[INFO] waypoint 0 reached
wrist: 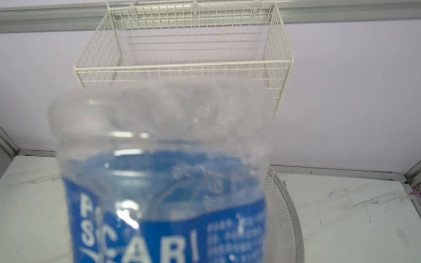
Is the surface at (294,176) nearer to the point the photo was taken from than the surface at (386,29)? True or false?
False.
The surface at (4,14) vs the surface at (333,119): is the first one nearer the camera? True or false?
True.
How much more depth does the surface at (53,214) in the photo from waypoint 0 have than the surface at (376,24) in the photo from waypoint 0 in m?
0.091 m.
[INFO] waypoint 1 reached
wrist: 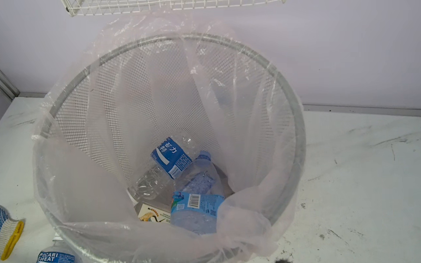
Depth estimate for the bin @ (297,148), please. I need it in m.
0.205 m.
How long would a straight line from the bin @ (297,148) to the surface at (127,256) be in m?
0.159 m.
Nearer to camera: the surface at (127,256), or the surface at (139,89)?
The surface at (127,256).
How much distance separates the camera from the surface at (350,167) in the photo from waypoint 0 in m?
0.675 m.
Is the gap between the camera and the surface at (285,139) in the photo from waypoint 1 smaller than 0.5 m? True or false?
True.
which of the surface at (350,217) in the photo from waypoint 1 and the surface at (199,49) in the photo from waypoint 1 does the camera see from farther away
The surface at (350,217) in the photo from waypoint 1.
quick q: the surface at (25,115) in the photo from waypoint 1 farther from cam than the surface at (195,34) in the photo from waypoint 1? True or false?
True.
